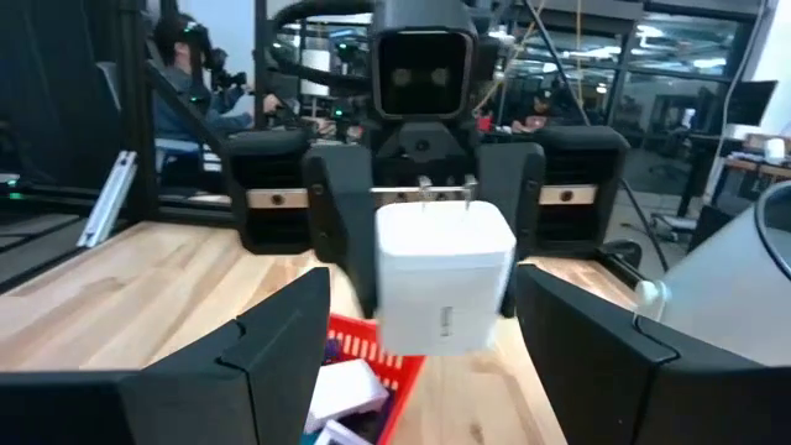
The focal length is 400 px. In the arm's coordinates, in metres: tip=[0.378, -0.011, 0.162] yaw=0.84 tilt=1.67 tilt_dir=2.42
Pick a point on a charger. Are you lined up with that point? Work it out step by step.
Charger: at (441, 278)
Going straight down, the gripper lands at: (431, 287)
Gap right in the picture ~ 0.003 m
Gap up in the picture ~ 0.004 m
Picture right, in the arm's axes = (cos(yaw), sin(yaw)) = (cos(0.84), sin(0.84)) = (0.667, 0.745)
Picture up, in the arm's axes = (-sin(yaw), cos(yaw)) = (-0.745, 0.667)
Move = gap right * picture right + gap up * picture up = 0.003 * (0.667, 0.745) + 0.004 * (-0.745, 0.667) = (-0.001, 0.005) m
Target = tip + move = (0.378, -0.011) + (-0.001, 0.005) = (0.377, -0.006) m
Distance to move = sqrt((-0.001)**2 + 0.005**2) = 0.005 m
Lined up (within 0.02 m)? 0.005 < 0.02, so yes
